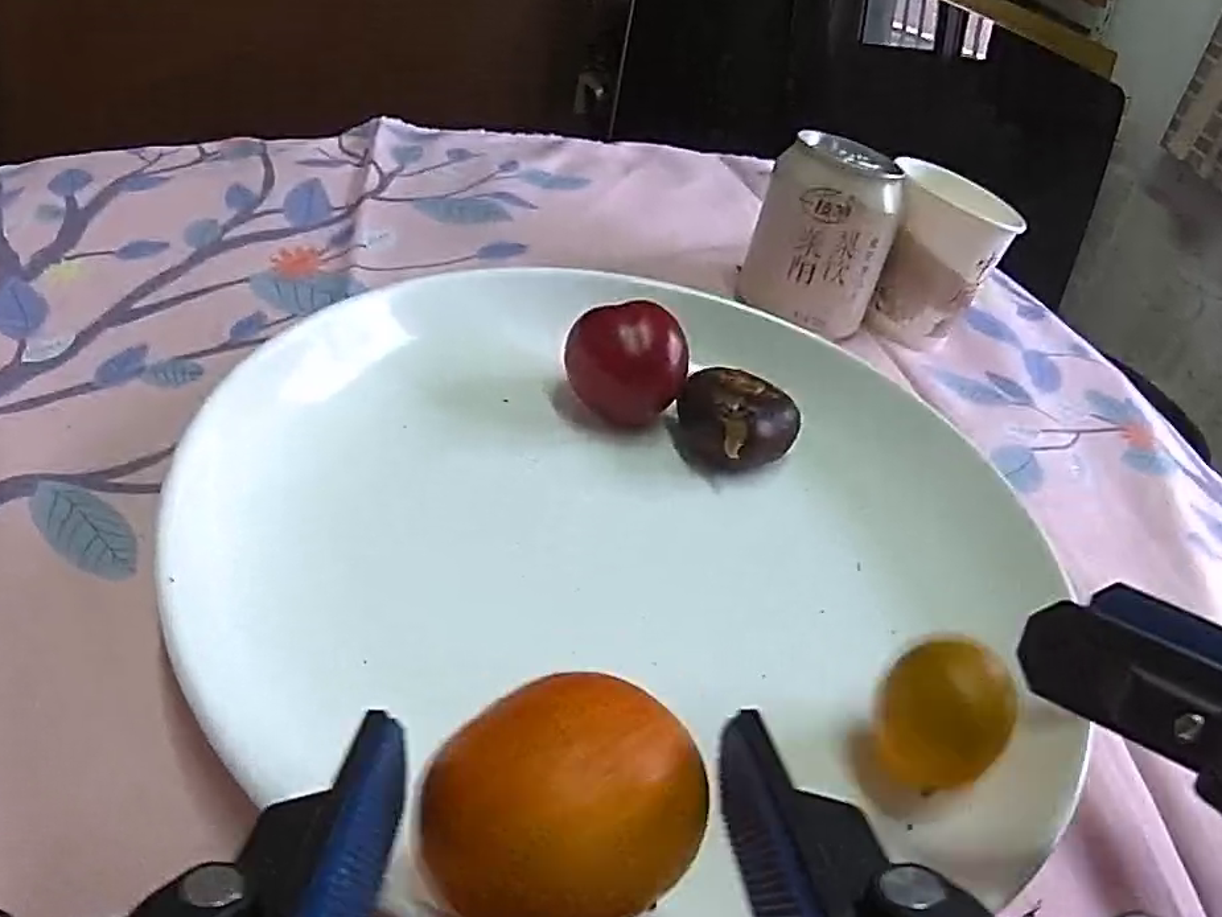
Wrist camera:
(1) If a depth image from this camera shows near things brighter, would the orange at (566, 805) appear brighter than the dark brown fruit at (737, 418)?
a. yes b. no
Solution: a
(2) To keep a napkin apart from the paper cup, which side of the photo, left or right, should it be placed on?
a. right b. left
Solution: b
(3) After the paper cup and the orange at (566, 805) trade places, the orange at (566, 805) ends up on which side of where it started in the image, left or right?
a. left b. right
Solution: b
